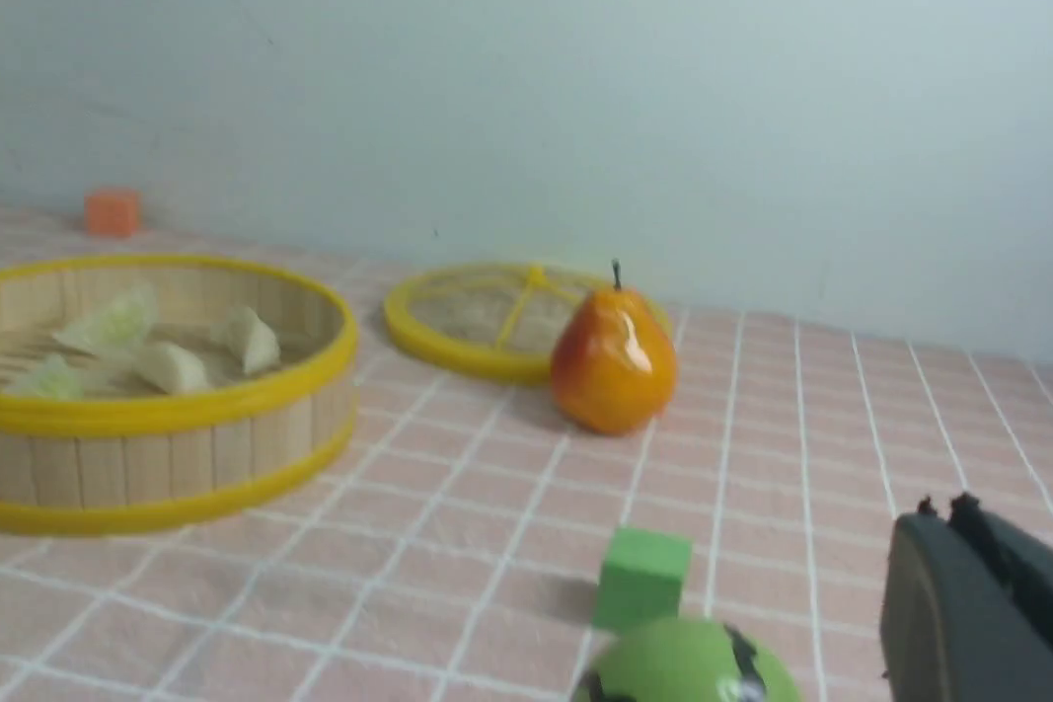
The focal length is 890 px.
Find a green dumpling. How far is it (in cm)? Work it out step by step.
Position in the image: (685, 659)
Edge pixels: (595, 660), (778, 660)
Size in pixels = 778 - 595 = 183 px
Actual size ≈ 5.6 cm
Distance = focal length × actual size / size in pixels = 890 × 5.6 / 183 = 27.2 cm
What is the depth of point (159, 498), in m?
0.41
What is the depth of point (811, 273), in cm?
77.9
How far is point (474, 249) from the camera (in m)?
0.83
